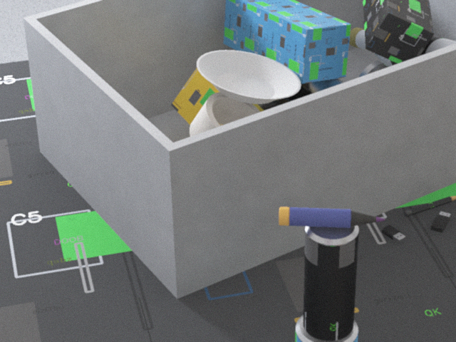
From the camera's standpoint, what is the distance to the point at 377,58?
2.00 meters

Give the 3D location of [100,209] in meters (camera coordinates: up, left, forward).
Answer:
(-0.052, 0.173, 1.644)

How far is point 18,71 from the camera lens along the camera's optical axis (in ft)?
6.52

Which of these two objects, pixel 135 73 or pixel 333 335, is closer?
pixel 333 335

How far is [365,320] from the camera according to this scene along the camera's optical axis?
1468mm

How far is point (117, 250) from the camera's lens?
5.215 feet

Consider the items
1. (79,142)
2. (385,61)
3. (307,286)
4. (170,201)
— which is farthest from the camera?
(385,61)

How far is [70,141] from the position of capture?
166.0 centimetres

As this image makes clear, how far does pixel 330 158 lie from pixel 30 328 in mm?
430

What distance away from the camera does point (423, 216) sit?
1638 mm

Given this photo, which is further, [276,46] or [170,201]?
[276,46]

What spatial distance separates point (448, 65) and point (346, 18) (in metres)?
0.43

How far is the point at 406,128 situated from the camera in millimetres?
1590

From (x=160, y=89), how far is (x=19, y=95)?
0.797 feet

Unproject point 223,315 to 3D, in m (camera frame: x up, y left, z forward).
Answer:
(-0.177, 0.006, 1.479)

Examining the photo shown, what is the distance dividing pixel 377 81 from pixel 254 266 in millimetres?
282

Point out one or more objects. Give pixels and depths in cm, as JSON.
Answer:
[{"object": "box", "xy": [397, 28], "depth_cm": 164.6}]

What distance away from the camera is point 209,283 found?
1.52 m
